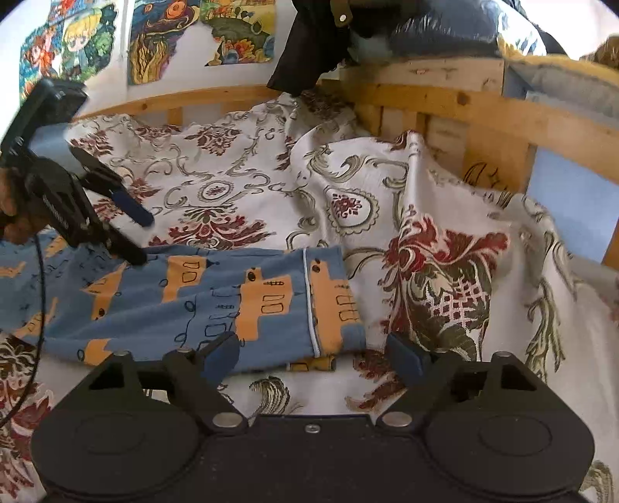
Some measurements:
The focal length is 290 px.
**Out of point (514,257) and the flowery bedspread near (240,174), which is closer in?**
point (514,257)

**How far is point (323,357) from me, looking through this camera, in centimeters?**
16.9

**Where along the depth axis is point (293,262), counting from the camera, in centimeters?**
26.0

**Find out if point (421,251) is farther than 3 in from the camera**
yes

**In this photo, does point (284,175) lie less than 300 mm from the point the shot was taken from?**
no

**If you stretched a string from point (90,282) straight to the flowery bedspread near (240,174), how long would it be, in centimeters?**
34.1

